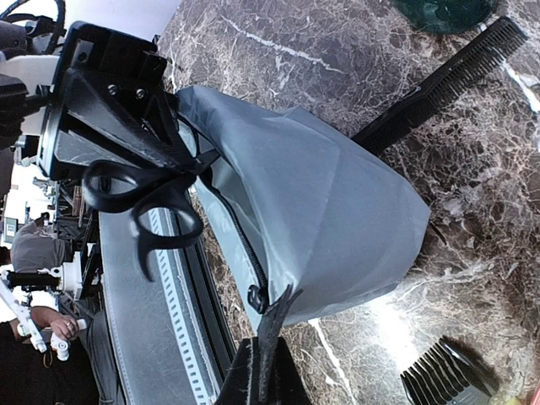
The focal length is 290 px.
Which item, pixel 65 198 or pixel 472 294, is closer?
pixel 472 294

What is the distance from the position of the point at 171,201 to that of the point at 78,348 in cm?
105.7

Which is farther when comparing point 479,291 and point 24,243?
point 24,243

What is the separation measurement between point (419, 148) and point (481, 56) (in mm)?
79

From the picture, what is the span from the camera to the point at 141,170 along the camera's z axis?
0.114 m

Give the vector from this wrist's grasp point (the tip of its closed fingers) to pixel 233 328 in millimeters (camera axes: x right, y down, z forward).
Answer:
(-30, 80, 190)

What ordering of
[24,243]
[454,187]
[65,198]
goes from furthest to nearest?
1. [65,198]
2. [24,243]
3. [454,187]

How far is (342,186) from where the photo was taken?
121 mm

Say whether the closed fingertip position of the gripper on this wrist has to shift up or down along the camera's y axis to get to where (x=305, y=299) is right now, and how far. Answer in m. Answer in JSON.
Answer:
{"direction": "up", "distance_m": 0.018}

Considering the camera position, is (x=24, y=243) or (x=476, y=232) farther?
(x=24, y=243)

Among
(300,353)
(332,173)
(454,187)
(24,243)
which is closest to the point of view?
(332,173)

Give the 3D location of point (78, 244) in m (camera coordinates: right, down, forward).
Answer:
(-1.776, 0.396, 2.390)

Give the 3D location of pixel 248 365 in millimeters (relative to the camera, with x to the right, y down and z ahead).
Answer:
(-4, 46, 73)

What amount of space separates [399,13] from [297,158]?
16.9cm

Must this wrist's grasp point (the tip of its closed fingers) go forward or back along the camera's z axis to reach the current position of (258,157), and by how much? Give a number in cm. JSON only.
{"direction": "forward", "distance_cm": 2.4}

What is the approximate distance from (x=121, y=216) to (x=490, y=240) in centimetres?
64.9

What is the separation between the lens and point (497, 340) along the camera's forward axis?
0.115 meters

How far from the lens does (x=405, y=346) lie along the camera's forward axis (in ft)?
0.517

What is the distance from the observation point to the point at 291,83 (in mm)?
259

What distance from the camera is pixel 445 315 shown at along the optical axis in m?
0.142

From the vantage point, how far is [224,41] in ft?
1.190

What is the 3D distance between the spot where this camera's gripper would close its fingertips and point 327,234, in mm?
47

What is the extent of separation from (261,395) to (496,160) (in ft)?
0.555

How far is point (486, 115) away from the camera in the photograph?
0.134 m

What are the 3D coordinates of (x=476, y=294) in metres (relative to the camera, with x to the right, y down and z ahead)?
(0.124, 0.053, 0.130)

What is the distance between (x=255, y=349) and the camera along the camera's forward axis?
0.268 feet
